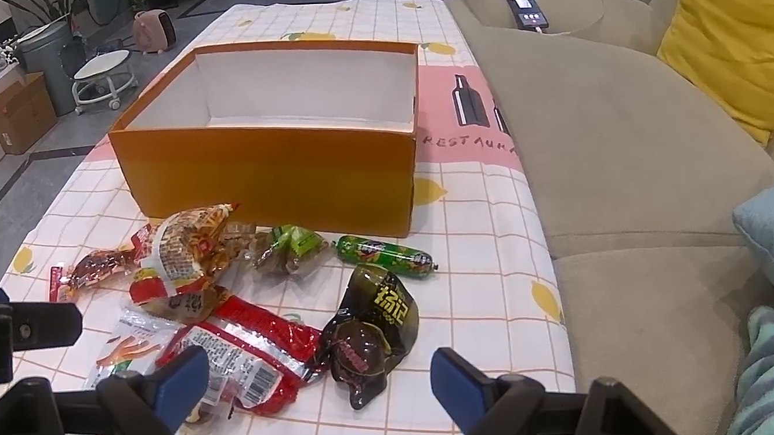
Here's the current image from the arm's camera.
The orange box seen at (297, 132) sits 13.5 inches from the camera.
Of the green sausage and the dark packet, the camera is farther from the green sausage.
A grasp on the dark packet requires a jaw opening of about 2.4 inches.
